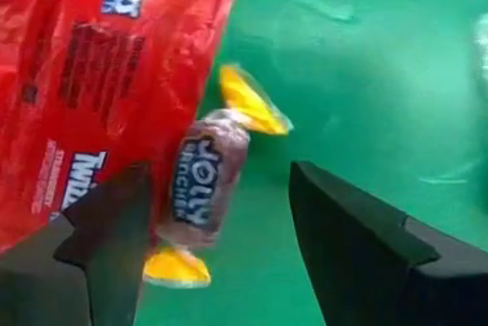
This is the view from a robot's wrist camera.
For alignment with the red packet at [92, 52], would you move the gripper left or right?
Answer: Left
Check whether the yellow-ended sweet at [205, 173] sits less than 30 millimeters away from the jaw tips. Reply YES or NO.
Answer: YES
